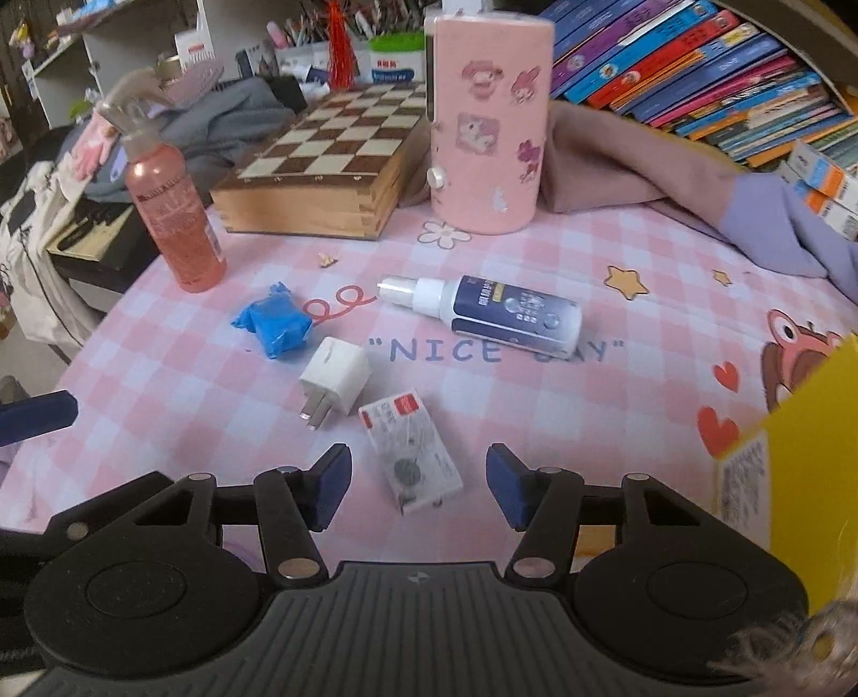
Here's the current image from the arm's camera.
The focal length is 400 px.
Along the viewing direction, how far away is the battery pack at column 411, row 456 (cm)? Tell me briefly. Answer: Estimated at 18.1 centimetres.
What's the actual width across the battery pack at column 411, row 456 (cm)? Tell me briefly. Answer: I'd say 3.1 centimetres.
